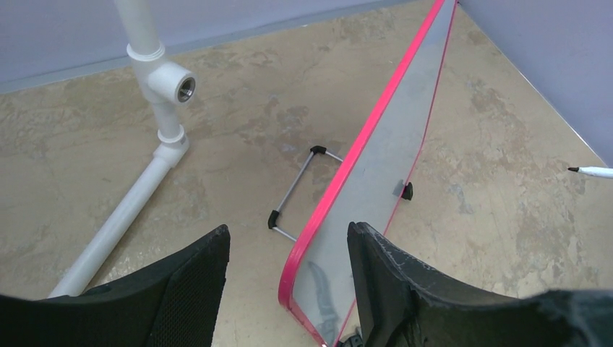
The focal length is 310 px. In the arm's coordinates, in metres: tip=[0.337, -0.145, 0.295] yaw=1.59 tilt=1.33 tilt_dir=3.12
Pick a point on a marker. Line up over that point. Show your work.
Marker: pixel (594, 171)
Spot straight below the gripper: (266, 297)
Gap right in the image: about 0.251 m
Gap up in the image: about 0.073 m
Image right, in the arm's axes = (cos(yaw), sin(yaw)) = (cos(1.59), sin(1.59)) = (-0.019, 1.000)
Image up, in the arm's axes = (-sin(yaw), cos(yaw)) = (-1.000, -0.019)
Move = gap right * image right + gap up * image up = 0.251 * (-0.019, 1.000) + 0.073 * (-1.000, -0.019) = (-0.078, 0.250) m
Goal = tip + move = (0.337, -0.145) + (-0.078, 0.250) = (0.259, 0.105) m
Distance to move = sqrt((-0.078)^2 + 0.250^2) = 0.262 m
Lined up before the move (within 0.02 m)? 0.262 >= 0.02, so no
